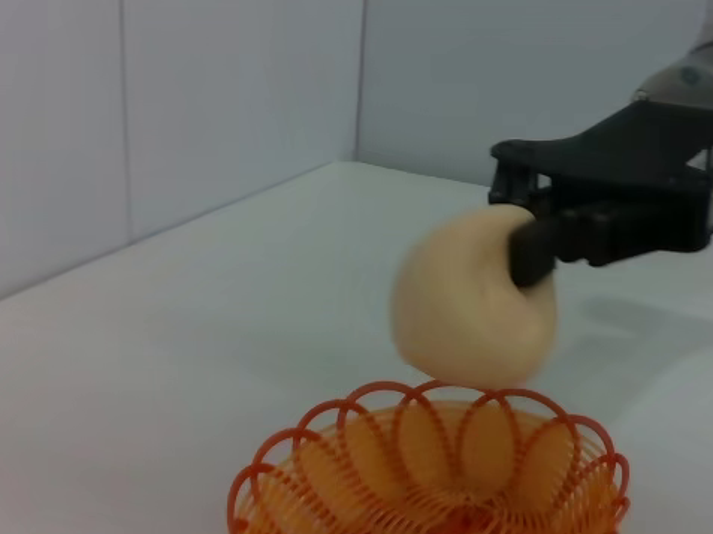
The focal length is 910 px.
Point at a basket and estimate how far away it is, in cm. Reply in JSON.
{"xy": [428, 533], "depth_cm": 36.4}
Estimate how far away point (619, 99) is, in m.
0.884
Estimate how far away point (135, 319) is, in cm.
55.6
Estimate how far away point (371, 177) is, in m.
0.932
